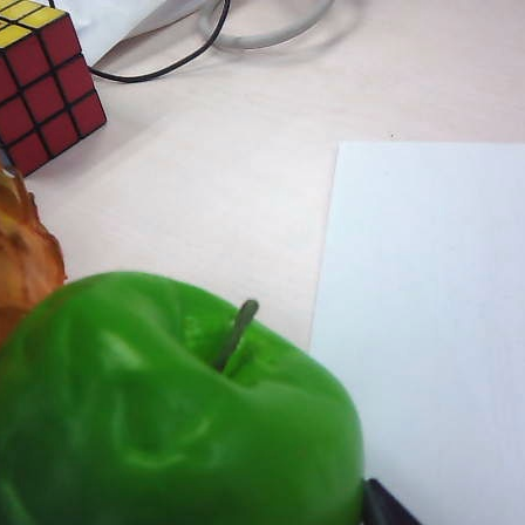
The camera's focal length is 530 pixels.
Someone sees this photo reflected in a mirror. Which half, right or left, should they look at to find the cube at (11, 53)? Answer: right
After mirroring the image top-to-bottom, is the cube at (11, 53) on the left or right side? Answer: left
